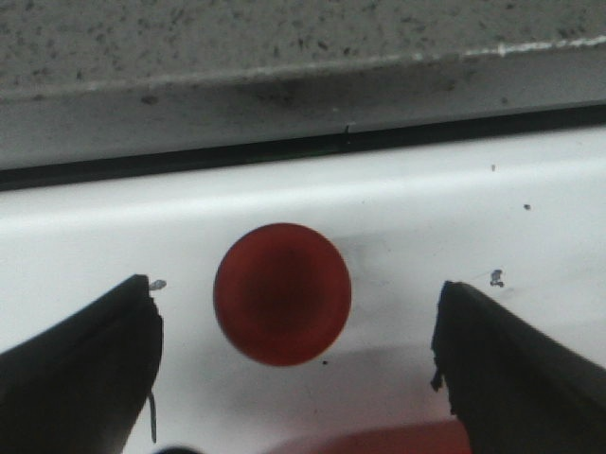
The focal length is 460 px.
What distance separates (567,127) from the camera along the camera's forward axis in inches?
8.67

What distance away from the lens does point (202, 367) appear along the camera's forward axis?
191mm

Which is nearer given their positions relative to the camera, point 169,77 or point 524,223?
point 169,77

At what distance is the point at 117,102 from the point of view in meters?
0.126

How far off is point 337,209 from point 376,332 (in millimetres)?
56

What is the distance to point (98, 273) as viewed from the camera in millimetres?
202

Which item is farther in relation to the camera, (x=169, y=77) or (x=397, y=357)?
(x=397, y=357)

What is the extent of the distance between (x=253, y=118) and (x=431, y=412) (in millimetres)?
133

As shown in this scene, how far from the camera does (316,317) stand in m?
0.126

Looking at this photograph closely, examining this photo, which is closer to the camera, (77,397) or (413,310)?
(77,397)

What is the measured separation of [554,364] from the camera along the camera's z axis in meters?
0.075

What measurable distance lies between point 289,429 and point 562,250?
0.140 metres

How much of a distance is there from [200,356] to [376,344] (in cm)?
7.3

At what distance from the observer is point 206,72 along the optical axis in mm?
120

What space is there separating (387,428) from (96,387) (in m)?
0.135

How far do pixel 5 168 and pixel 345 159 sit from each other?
0.148 metres

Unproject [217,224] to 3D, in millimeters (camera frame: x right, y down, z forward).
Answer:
(-39, 8, 207)

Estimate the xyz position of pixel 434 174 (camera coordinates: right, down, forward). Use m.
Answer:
(0.060, -0.015, 0.214)

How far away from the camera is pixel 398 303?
199 millimetres

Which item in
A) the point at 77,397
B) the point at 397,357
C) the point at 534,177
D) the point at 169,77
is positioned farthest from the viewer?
the point at 534,177

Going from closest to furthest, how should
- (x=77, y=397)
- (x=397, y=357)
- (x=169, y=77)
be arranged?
(x=77, y=397)
(x=169, y=77)
(x=397, y=357)

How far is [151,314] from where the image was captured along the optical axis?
0.098 metres

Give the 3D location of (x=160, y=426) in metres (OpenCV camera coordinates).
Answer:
(-0.057, 0.087, 0.186)
